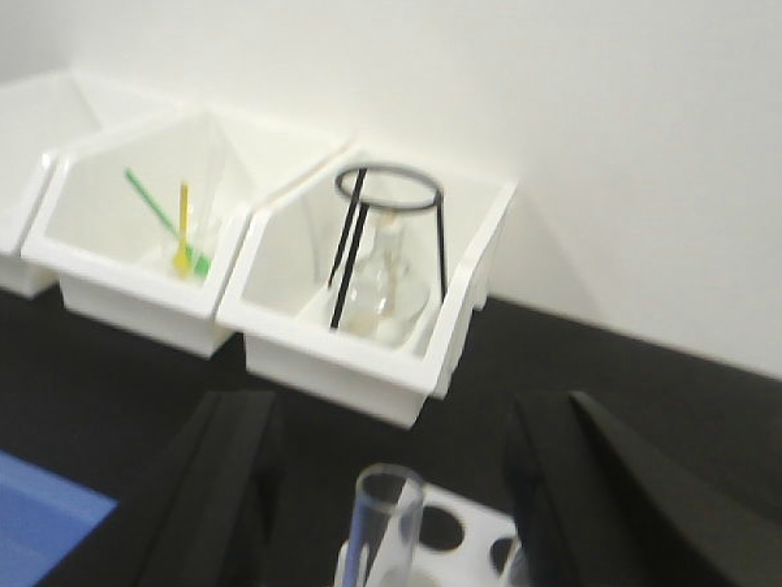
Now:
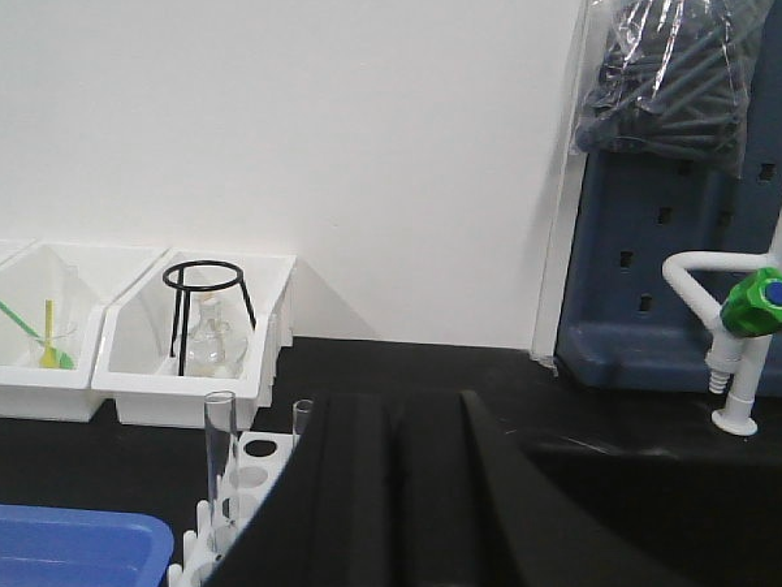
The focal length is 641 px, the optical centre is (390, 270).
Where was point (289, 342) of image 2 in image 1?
[482, 304]
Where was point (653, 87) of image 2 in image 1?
out of view
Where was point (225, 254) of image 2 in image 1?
[422, 164]
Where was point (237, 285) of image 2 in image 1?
[432, 212]
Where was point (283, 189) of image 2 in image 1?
[521, 84]
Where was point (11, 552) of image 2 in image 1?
[49, 550]
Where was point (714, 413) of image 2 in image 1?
out of view
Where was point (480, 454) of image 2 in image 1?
on the gripper
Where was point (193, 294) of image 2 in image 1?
[370, 213]
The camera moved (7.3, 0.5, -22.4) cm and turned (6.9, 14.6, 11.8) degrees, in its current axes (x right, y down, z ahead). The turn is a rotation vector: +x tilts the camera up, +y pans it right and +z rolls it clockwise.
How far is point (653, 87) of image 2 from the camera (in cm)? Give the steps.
Same point in image 1: out of view, so can't triangulate
Estimated depth ≈ 64.8 cm
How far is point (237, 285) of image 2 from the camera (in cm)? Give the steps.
Same point in image 1: (432, 212)
Lens distortion: small
With the camera's turn undone = (432, 212) rotated by (-6.9, -14.6, -11.8) degrees = (263, 298)
Parallax in x = 263 − 237 = 26 px
Pixels from centre = 263 − 390 = -127 px
Depth = (focal length × move right − pixels from centre × move ahead) / parallax = (641 × 7.3 − (-127) × (-22.4)) / 26 = (4679.3 − 2844.8) / 26 = 1834.5 / 26 = 70.6 cm
